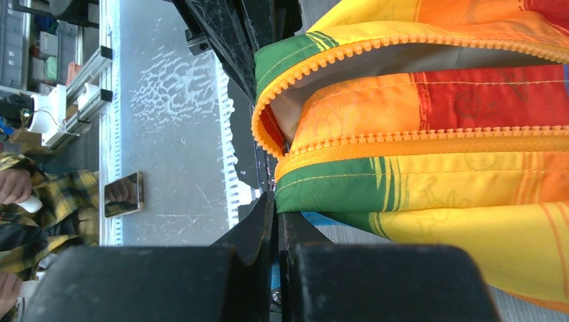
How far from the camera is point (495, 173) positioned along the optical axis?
0.358 ft

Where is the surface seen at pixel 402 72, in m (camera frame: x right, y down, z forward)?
(0.056, -0.042, 0.133)

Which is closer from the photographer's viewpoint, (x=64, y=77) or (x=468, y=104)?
(x=468, y=104)

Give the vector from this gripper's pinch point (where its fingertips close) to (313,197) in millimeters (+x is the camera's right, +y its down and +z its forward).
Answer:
(16, -5, -36)

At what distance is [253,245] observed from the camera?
0.266 ft

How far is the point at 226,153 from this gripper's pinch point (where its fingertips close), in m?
0.289

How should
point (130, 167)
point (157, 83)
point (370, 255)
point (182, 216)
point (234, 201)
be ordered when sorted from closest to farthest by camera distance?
point (370, 255)
point (234, 201)
point (182, 216)
point (157, 83)
point (130, 167)

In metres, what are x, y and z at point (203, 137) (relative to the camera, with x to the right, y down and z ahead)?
(-0.123, -0.043, 0.463)

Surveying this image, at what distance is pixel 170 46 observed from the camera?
0.549 meters

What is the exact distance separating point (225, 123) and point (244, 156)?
0.067 meters

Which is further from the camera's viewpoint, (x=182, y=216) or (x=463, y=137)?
(x=182, y=216)

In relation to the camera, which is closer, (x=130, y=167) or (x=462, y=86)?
(x=462, y=86)

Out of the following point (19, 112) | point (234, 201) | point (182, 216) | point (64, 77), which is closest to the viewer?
point (234, 201)

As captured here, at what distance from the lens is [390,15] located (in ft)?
0.466

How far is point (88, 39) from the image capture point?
3352mm

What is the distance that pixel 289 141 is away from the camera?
5.94 inches

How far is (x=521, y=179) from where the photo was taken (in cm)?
10.8

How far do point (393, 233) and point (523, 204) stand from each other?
0.047 meters

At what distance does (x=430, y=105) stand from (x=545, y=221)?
56 mm

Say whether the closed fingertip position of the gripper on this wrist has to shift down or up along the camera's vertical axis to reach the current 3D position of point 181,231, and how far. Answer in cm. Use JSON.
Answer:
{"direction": "down", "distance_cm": 9.2}

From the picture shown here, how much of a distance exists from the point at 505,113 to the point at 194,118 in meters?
0.439

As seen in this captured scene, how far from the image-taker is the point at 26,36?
3.019 meters

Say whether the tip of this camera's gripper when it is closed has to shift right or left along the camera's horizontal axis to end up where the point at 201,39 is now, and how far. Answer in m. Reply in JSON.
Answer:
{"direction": "left", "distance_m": 0.051}

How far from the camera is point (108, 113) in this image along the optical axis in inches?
27.95

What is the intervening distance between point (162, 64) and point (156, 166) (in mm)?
201

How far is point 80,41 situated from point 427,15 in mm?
4488

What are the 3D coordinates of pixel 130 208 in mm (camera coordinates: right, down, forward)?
(-299, 88, 574)
